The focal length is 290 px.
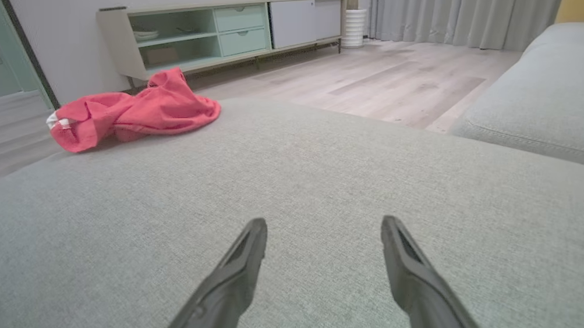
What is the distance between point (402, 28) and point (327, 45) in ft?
3.44

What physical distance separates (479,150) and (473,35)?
3.58 m

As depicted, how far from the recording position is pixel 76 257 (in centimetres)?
23.7

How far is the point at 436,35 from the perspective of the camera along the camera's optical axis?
133.06 inches

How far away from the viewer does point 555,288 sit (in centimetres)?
14.4

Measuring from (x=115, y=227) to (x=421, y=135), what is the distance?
35.2 cm

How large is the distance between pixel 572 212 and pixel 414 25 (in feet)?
12.84

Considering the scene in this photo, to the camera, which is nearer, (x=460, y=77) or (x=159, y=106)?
(x=159, y=106)

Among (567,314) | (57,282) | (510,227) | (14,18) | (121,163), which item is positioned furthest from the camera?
(14,18)

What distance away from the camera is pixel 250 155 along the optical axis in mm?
339

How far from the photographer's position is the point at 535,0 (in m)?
2.64

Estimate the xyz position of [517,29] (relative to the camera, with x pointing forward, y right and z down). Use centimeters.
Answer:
(281.6, 225.8, -136.6)

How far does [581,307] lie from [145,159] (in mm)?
418

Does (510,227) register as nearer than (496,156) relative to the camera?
Yes

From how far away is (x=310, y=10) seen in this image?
2621 mm

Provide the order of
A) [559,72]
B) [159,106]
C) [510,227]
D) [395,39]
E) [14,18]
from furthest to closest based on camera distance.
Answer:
[395,39]
[14,18]
[559,72]
[159,106]
[510,227]

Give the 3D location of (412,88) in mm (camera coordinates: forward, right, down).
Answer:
(1889, 787, -495)

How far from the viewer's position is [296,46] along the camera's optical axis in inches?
104.31

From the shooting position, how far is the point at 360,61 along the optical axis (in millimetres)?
2709

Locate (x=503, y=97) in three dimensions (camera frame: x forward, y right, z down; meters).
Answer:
(0.554, 0.422, -0.135)

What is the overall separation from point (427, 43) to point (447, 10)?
1.228ft

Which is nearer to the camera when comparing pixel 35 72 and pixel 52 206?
pixel 52 206

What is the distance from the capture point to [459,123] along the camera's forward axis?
1.778ft
